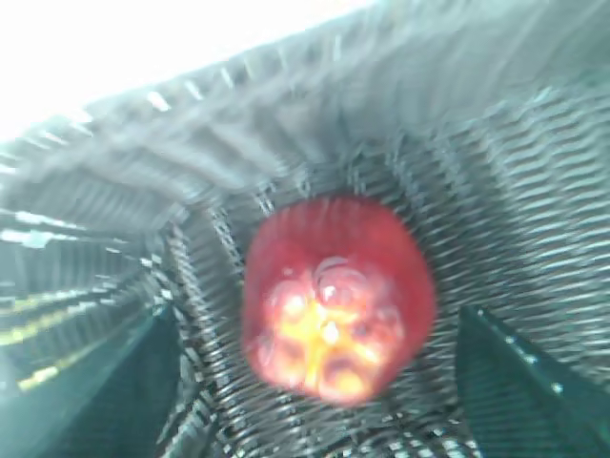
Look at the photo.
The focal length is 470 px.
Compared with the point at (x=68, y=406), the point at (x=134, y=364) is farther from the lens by 0.021m.
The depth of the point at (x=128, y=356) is 0.093m.
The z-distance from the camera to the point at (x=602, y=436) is 0.066m.
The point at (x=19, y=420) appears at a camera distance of 0.070m.
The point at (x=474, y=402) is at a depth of 0.109m.
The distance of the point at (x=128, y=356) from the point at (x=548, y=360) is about 0.082m.
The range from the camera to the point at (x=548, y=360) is 0.091m.
